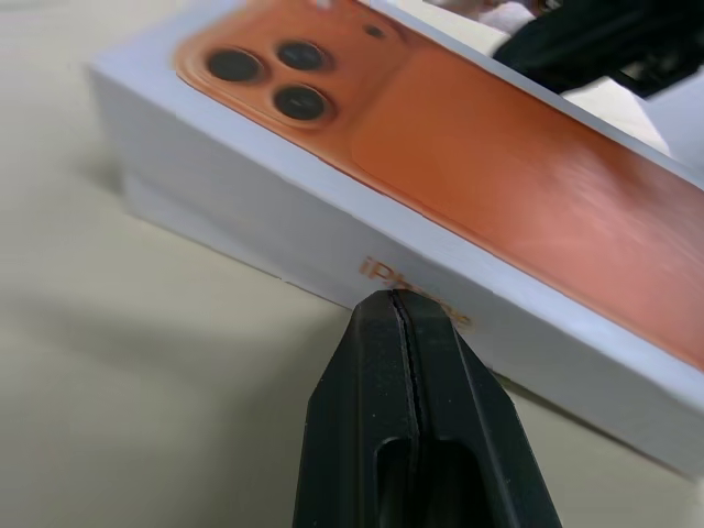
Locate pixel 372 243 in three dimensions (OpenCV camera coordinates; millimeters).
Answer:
(4, -4, 87)

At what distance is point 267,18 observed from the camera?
11.1 cm

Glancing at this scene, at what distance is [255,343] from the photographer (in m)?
0.100

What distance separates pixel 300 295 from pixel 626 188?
0.309 feet

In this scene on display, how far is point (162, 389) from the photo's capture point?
8.8 cm

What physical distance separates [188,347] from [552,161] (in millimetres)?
103

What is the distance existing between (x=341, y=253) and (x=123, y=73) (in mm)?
57

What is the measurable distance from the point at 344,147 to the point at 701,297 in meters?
0.089

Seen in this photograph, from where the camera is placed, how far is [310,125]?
0.093 meters

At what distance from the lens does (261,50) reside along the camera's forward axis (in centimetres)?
10.3

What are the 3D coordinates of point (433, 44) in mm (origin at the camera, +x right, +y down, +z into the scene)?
(25, -68, 132)

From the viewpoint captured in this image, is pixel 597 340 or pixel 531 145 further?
pixel 531 145

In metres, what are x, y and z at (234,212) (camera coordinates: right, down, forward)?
(-0.027, -0.012, 0.098)

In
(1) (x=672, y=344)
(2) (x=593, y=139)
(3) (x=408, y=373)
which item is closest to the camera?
(3) (x=408, y=373)

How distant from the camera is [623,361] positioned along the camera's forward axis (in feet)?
0.273

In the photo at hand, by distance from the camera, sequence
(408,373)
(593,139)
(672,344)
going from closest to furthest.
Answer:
(408,373) < (672,344) < (593,139)

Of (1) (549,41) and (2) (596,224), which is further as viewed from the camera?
(1) (549,41)

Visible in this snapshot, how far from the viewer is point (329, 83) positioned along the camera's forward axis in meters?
0.104

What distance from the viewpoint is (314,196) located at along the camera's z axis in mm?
84

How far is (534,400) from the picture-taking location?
0.106 meters

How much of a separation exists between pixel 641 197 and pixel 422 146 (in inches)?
2.62
